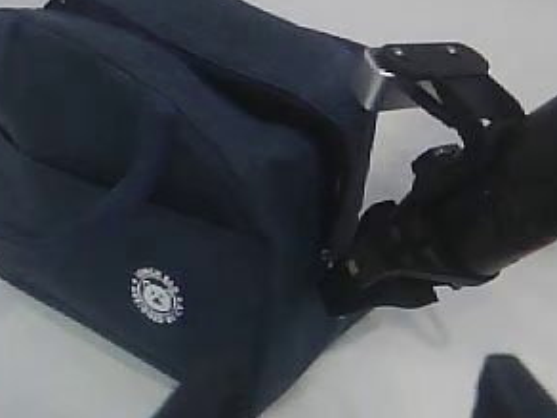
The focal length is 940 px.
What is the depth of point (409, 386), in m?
0.55
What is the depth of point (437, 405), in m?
0.54
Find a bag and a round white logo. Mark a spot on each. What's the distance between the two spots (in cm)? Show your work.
Bag: at (168, 138), depth ≈ 43.1 cm
Round white logo: at (155, 292), depth ≈ 48.8 cm
Offset across the image ≈ 8.0 cm
Depth offset = 48.8 − 43.1 = 5.7 cm
Total distance = √(offset across the image² + depth offset²) = √(8.0² + 5.7²) = 9.8 cm
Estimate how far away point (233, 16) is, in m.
0.50
